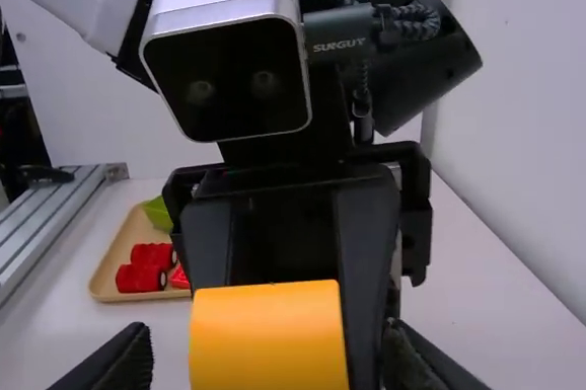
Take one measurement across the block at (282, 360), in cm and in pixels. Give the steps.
Real size ~ 3.2 cm
Edge pixels: (190, 367), (345, 356)
Size in the image = sqrt((345 - 190)**2 + (367 - 356)**2) = 155 px
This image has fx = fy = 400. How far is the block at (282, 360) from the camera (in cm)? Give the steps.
Depth = focal length * real size / size in the image = 400 * 3.2 / 155 = 8.3 cm
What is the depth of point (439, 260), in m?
0.535
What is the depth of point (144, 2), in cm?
18.2
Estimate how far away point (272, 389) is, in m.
0.080
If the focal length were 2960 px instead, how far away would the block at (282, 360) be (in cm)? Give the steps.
Depth = focal length * real size / size in the image = 2960 * 3.2 / 155 = 61.1 cm
